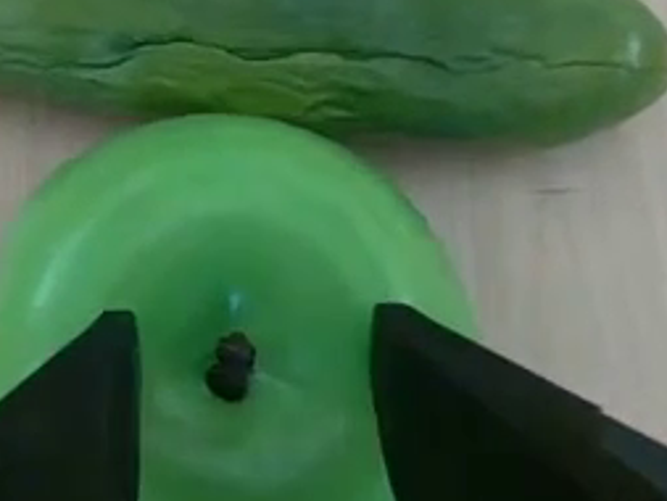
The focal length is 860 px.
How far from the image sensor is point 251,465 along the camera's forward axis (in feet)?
0.374

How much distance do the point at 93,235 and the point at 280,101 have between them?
0.049 m

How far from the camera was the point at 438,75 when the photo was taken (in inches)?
5.97

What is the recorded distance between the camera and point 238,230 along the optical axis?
11.5cm

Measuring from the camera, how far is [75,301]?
0.112 meters

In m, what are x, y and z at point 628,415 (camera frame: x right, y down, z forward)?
(0.057, 0.032, 0.182)

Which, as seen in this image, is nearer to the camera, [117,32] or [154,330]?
[154,330]

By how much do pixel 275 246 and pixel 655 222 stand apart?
9.9 cm

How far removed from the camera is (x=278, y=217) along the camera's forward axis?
0.116 metres

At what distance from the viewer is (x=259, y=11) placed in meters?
0.144

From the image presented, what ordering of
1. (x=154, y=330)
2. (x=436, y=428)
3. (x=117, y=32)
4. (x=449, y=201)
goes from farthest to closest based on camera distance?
(x=449, y=201) → (x=117, y=32) → (x=154, y=330) → (x=436, y=428)

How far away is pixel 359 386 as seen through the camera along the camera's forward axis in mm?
117

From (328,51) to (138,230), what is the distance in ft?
0.171

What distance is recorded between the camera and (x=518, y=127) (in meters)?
0.161

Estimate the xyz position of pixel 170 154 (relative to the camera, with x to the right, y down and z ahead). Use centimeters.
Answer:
(-2.3, -1.4, 11.9)

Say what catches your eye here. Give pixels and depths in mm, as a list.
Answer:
- cucumber [246,30]: 144 mm
- green apple [214,357]: 114 mm

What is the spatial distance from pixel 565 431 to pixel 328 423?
45mm

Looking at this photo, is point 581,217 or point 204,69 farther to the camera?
point 581,217
